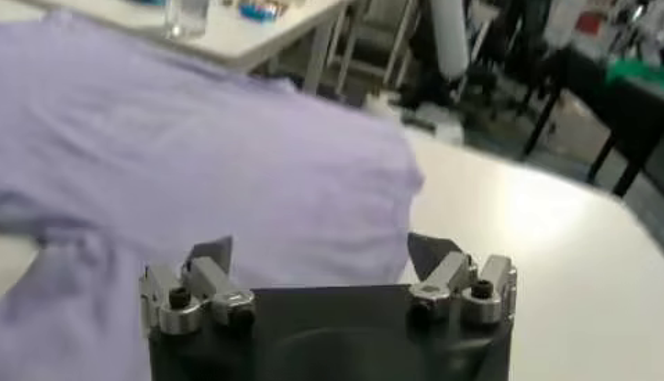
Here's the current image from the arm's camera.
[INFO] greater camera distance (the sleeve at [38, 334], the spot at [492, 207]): The spot at [492, 207].
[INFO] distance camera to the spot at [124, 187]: 12.3 inches.
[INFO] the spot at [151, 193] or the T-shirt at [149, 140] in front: The spot at [151, 193].
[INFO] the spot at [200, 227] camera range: 11.7 inches.
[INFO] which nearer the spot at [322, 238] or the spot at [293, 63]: The spot at [322, 238].
